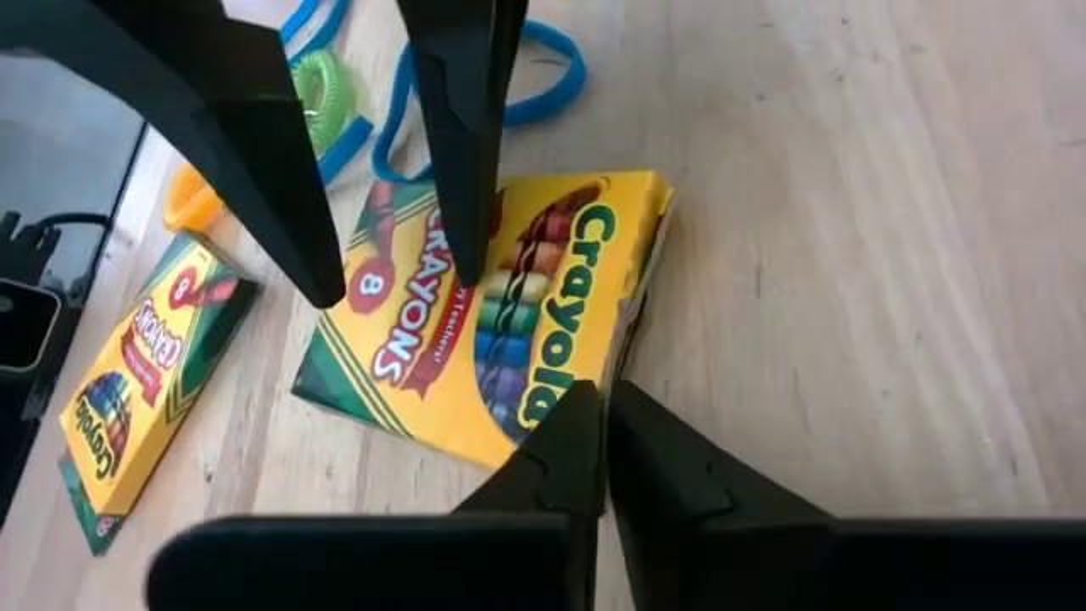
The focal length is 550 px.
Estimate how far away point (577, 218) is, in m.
0.124
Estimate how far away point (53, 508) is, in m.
0.235
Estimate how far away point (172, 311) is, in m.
0.216
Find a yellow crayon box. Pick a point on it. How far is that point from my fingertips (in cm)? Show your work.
Where the fingertips would meet: pixel (598, 401), depth: about 10.9 cm
Yellow crayon box: pixel (447, 358), depth: about 12.8 cm
Ahead = object depth - fingertip depth = 12.8 - 10.9 = 1.9 cm
Right of the fingertips: about -3.4 cm
Down from the fingertips: about -0.7 cm
Total distance = sqrt(ahead^2 + right^2 + down^2) = sqrt(1.9^2 + (-3.4)^2 + (-0.7)^2) = 4.0 cm
